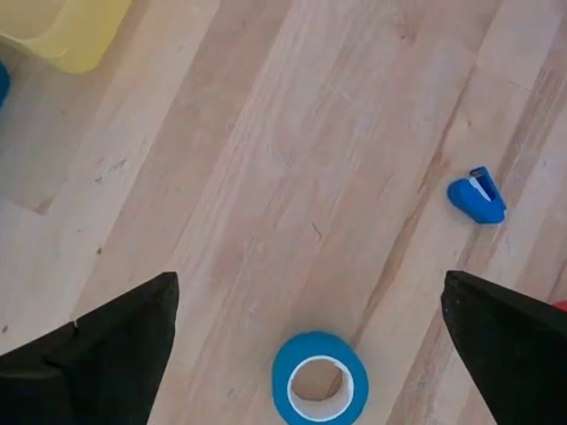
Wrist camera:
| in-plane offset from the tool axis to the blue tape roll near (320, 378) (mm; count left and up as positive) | (-24, -140) |
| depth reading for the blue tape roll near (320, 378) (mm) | 264 |
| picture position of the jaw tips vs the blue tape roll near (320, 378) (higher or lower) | higher |
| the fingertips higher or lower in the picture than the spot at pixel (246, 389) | higher |
